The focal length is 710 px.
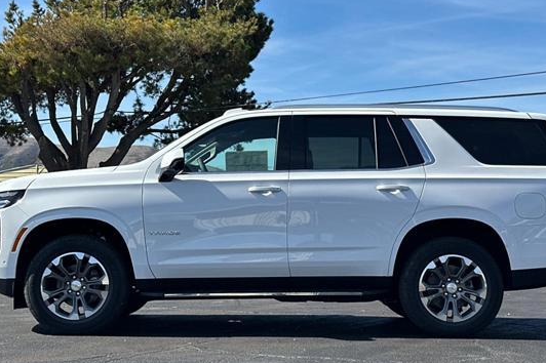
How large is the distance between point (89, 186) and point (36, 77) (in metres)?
21.0

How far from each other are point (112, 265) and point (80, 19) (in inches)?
796

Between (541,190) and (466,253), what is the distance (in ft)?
2.92

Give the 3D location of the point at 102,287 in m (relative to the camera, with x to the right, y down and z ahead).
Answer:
(-1.54, 0.96, 6.44)

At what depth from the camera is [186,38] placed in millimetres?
25971

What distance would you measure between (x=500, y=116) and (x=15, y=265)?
4677mm

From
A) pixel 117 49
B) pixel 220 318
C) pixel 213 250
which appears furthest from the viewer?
pixel 117 49

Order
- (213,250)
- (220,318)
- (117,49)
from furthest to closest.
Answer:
(117,49) > (220,318) > (213,250)

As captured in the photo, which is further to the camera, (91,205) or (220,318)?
(220,318)

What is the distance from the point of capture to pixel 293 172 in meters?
6.44

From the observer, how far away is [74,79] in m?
25.3

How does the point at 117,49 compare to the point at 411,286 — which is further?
the point at 117,49

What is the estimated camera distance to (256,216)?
6.33 m

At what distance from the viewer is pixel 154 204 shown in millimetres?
6375

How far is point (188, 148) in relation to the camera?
659 centimetres

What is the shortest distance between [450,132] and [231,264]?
2.37 m

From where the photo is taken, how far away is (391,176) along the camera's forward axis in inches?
253

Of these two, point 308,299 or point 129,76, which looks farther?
point 129,76

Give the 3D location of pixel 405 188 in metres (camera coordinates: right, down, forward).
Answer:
(1.19, 0.06, 6.37)

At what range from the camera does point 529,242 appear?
20.9 feet

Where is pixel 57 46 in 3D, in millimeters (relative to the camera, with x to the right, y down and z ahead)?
(-7518, -4718, 25036)

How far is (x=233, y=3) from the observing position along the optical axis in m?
30.5

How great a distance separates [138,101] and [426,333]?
1011 inches
